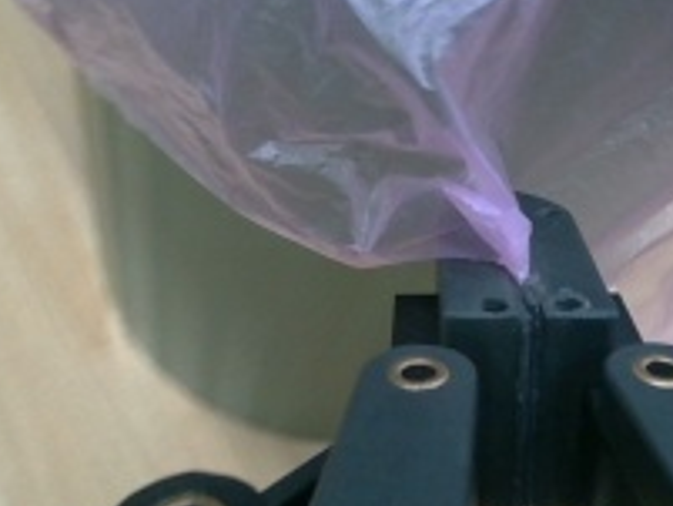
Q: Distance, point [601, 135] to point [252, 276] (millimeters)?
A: approx 93mm
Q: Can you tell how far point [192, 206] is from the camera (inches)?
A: That's 6.8in.
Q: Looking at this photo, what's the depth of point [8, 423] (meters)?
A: 0.220m or so.
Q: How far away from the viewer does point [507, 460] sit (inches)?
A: Somewhere near 3.3in.
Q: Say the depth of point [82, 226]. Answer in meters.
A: I'd say 0.268m.
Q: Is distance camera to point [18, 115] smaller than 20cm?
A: No
